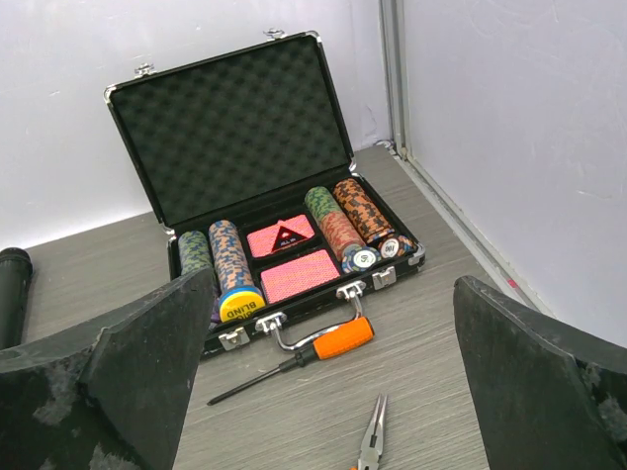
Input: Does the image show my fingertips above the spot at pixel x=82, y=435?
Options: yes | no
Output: yes
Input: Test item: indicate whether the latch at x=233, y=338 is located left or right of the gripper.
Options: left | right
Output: left
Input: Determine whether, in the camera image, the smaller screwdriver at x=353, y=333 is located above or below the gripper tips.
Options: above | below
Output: below
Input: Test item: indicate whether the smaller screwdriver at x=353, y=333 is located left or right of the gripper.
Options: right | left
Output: right
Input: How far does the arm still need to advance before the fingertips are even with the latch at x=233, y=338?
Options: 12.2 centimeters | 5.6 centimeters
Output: 12.2 centimeters
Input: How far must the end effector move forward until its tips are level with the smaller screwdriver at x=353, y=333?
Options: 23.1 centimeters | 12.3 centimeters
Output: 12.3 centimeters
